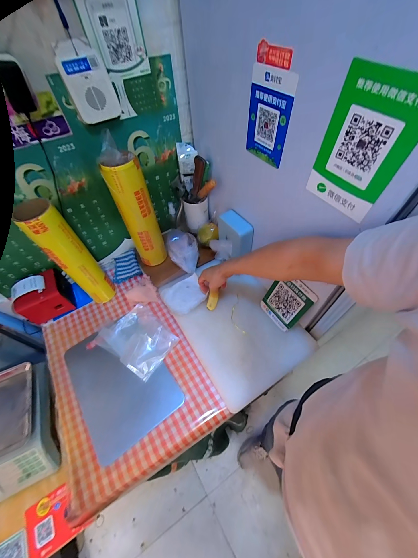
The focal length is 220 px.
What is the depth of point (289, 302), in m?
0.611
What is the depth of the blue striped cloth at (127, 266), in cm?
84.3
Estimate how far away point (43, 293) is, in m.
0.660
